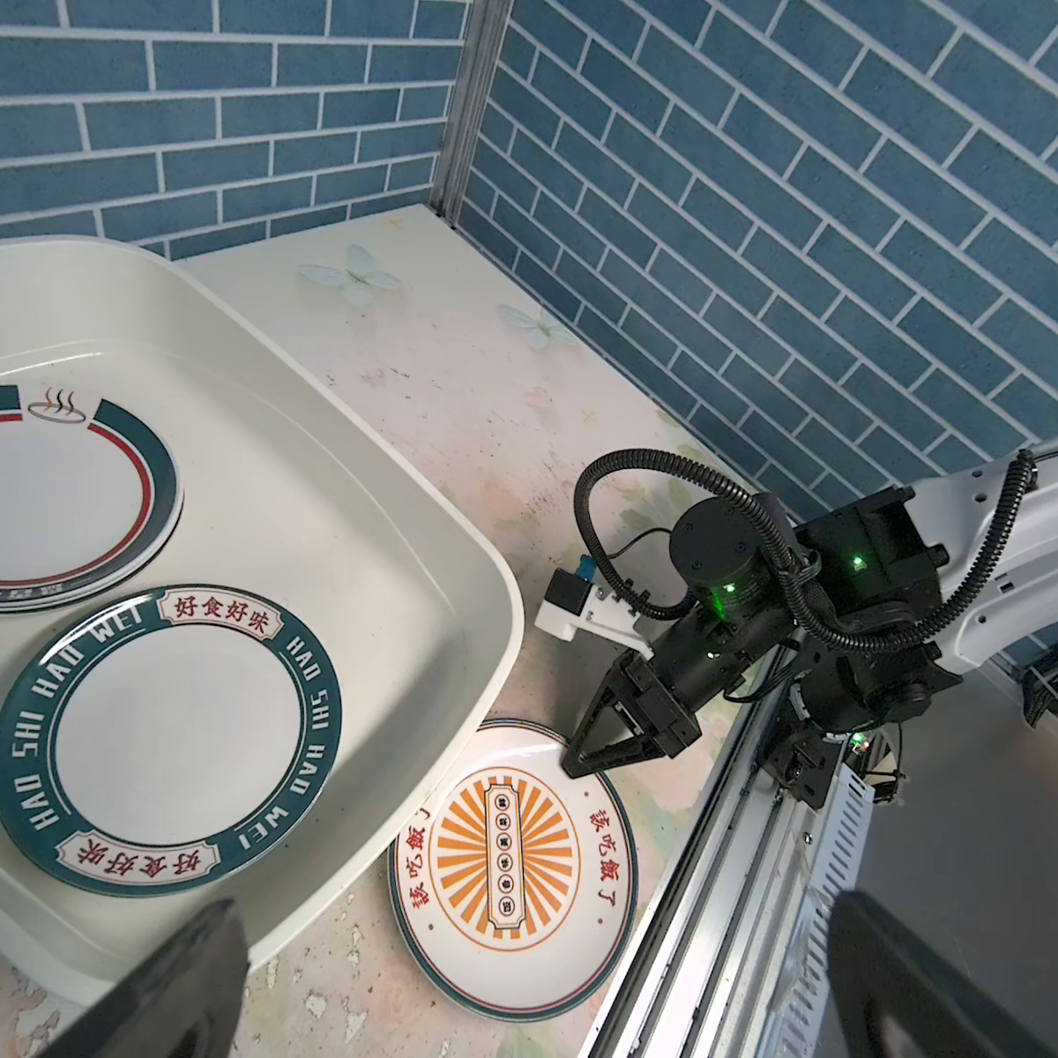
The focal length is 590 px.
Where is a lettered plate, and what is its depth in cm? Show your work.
Location: (165, 736)
Edges: (90, 616), (242, 865)
Size in the image = sqrt((242 - 90)**2 + (865 - 616)**2) = 292 px
Real size ~ 17.4 cm
Depth = focal length * real size / size in the image = 590 * 17.4 / 292 = 35.2 cm
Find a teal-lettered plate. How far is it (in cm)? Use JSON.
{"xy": [6, 494], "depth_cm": 39.8}
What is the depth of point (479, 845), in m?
0.409
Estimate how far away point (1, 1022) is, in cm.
28.9
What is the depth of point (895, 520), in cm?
36.9
